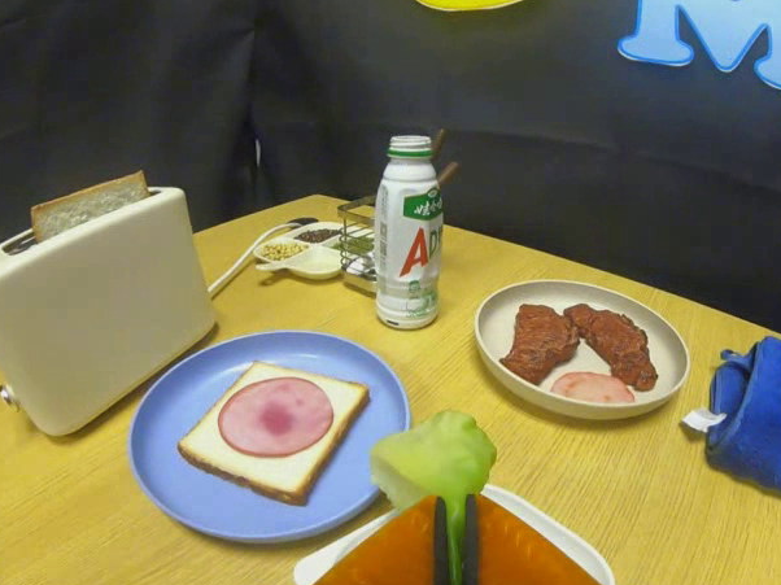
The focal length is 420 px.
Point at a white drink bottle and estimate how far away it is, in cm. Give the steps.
Pixel: (408, 234)
Opposite edges: (375, 232), (441, 232)
Span in pixels = 441 - 375 = 66 px
True span ~ 6.1 cm
Distance from the camera = focal length * true span / span in pixels = 420 * 6.1 / 66 = 38.8 cm
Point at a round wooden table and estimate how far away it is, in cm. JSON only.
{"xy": [728, 553], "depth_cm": 18.8}
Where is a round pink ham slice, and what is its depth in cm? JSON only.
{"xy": [275, 417], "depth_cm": 26.3}
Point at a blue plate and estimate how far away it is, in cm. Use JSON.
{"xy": [182, 488], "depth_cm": 21.2}
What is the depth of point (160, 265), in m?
0.287
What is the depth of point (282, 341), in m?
0.337
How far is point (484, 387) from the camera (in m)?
0.347
